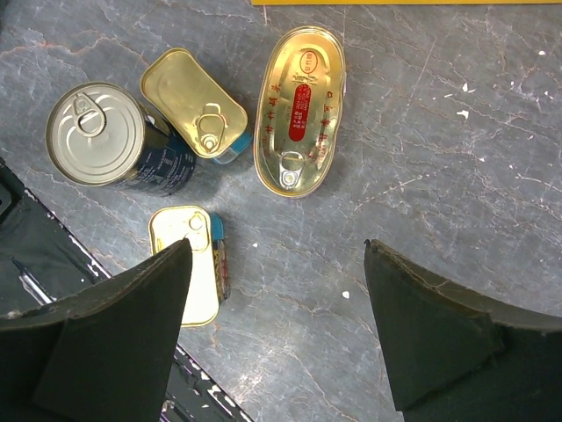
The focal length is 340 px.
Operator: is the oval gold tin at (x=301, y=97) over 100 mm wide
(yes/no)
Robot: No
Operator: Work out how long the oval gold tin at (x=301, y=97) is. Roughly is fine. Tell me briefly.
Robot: Roughly 145 mm.
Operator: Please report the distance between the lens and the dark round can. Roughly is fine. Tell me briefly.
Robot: 241 mm or so.
